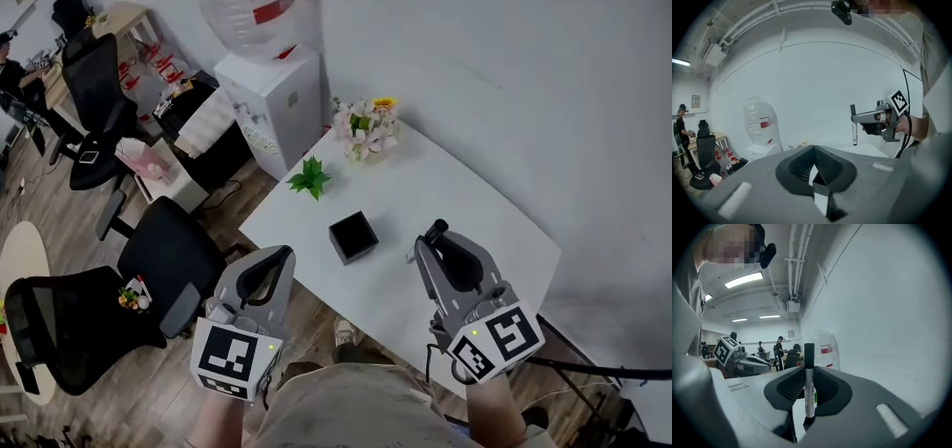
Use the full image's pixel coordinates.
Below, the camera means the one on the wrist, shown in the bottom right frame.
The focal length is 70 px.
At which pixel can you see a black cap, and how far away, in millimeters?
(809, 356), 105 millimeters

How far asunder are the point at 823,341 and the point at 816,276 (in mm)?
1367

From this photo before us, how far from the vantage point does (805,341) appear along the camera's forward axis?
9.564 feet

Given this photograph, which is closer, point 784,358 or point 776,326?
point 784,358

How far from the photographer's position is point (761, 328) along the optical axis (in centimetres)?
398.7

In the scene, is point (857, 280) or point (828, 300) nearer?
point (857, 280)

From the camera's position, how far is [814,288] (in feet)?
4.406

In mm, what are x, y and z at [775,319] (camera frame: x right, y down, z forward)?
(-2538, -1076, 4323)

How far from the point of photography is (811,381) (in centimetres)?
9.9

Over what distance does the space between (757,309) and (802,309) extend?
2.667 m

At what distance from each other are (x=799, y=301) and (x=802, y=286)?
65.9cm

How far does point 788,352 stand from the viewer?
2.000 metres

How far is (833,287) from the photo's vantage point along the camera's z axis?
0.712 meters

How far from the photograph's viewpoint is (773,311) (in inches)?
143.16

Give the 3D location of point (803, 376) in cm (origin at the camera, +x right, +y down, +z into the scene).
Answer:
(-1.4, 6.6, 9.5)

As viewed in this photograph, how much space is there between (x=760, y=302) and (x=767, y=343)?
8.664 feet

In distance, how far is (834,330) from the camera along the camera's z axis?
2.751 ft

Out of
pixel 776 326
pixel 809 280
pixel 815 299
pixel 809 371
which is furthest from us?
pixel 776 326
